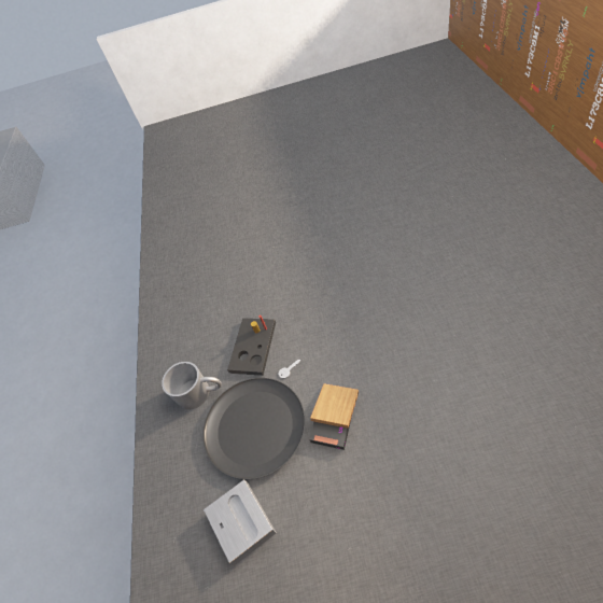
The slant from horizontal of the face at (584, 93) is 90 deg.
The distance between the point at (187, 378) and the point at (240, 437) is 184 millimeters.
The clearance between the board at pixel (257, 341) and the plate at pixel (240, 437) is 12 millimeters.
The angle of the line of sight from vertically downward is 39 deg.
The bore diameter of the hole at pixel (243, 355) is 24 millimeters.
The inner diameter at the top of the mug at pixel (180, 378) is 70 millimeters.
